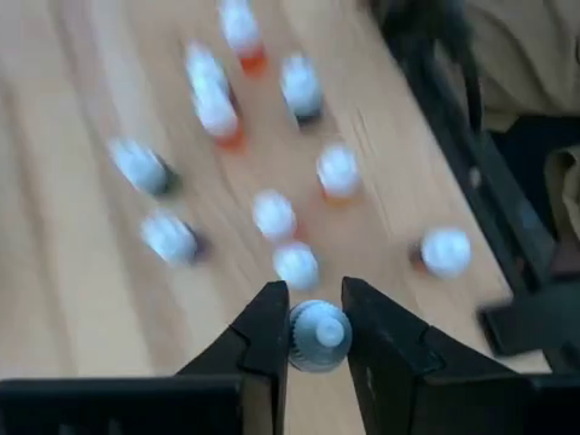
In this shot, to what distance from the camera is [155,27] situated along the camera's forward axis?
23.4 centimetres

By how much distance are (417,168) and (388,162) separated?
0.01m

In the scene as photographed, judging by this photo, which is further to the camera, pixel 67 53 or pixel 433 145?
pixel 67 53

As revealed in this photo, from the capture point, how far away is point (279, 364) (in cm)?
6.5

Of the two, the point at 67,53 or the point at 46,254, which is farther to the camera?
the point at 67,53

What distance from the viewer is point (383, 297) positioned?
9.3cm

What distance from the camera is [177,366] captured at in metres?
0.19

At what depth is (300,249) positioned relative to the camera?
16.4 cm

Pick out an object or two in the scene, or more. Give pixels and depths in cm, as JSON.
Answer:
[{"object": "white cap", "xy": [320, 332], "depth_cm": 8.7}]

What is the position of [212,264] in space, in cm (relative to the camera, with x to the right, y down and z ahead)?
(-4.1, 2.4, 20.3)

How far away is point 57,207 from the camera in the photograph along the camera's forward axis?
0.21m

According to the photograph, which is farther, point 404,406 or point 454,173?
point 454,173

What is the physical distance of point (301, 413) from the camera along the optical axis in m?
0.18

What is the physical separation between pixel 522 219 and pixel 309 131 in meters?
0.12

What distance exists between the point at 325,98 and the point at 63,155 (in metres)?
0.15

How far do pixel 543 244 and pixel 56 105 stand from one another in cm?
27.9

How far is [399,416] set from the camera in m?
0.07

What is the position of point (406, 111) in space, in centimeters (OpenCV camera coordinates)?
(6.2, -5.6, 21.2)
